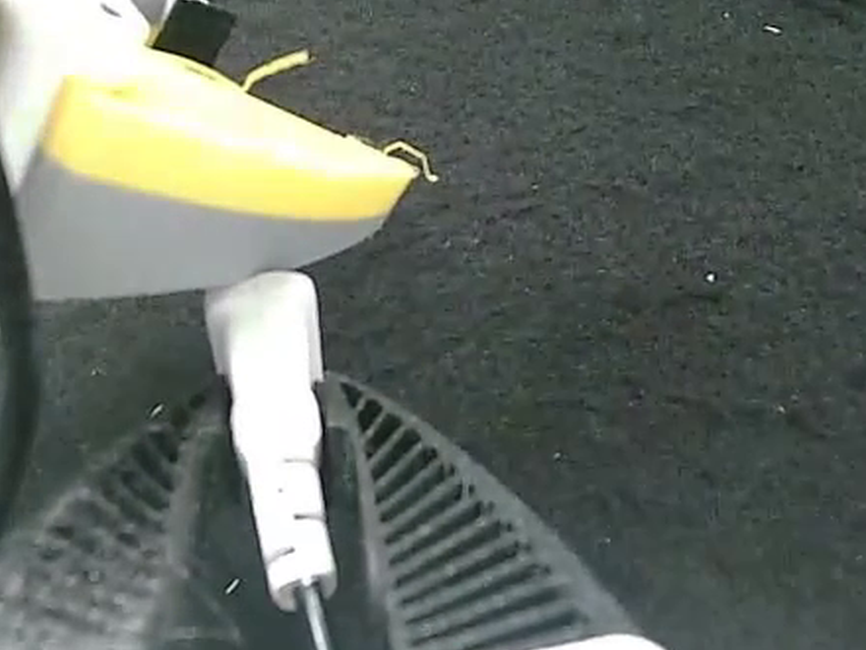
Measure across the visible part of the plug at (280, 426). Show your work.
Real size ≈ 4.0 cm
Endpoints: (256, 276), (307, 583)
Size in the image = √((307 - 256)² + (583 - 276)²) = 311 px
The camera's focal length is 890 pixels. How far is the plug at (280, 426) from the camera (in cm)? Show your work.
Depth = focal length · real size / size in the image = 890 · 4.0 / 311 = 11.4 cm
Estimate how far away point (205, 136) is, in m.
0.10
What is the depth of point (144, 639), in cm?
8.3
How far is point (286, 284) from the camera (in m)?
0.12
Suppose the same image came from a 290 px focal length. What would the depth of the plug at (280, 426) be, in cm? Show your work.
Depth = focal length · real size / size in the image = 290 · 4.0 / 311 = 3.7 cm
